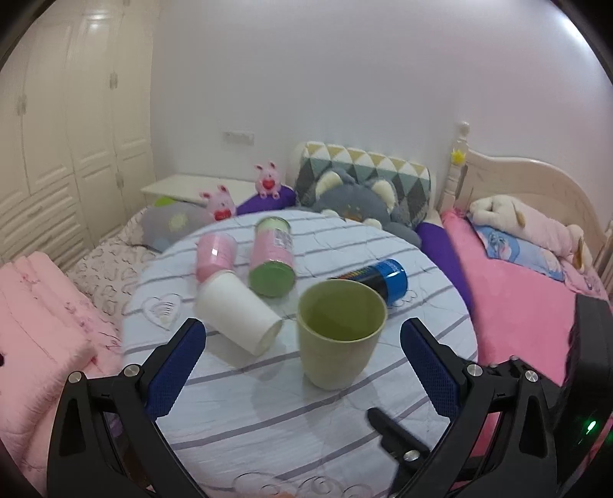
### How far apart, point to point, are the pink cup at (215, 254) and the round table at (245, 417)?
About 8.6in.

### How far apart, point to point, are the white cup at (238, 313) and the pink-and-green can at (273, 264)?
About 3.5in.

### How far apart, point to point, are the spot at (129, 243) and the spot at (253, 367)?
About 50.7in.

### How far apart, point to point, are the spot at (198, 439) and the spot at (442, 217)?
About 51.1in.

